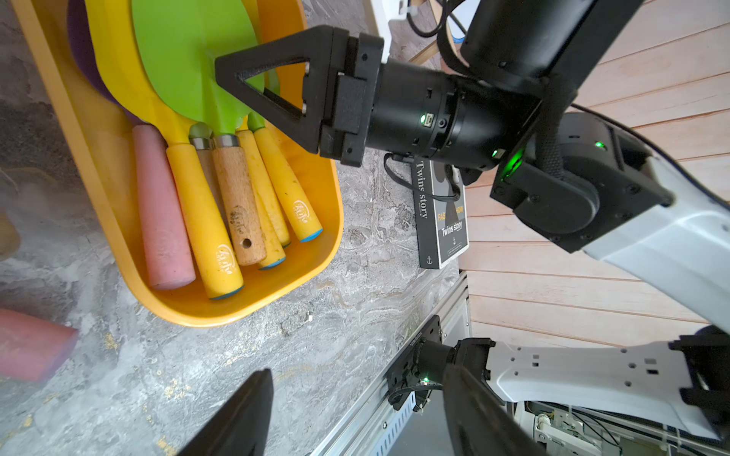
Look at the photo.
The pink handle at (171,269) is the target; the vertical direction the storage box at (97,129) needs to travel in the image is down.
To sit at the horizontal centre of the frame, the pink handle should move right.
For horizontal centring in the image, the storage box at (97,129) has to move to the right.
